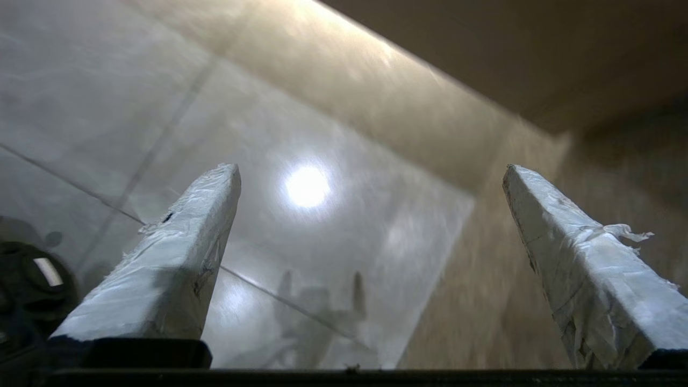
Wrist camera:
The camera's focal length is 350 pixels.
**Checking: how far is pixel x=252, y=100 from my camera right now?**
I'd say 66cm.

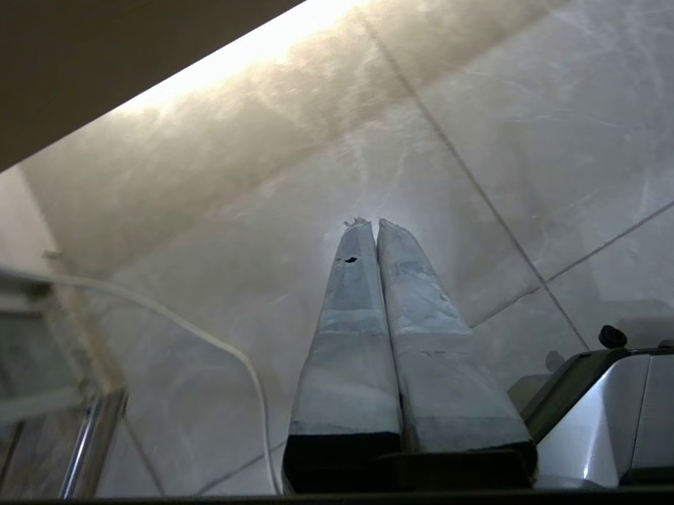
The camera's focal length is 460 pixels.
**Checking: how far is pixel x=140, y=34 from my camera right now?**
I'd say 40cm.

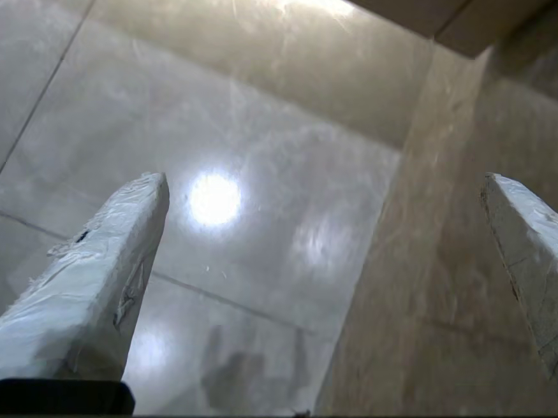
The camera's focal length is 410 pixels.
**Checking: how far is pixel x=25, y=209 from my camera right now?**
I'd say 59cm.

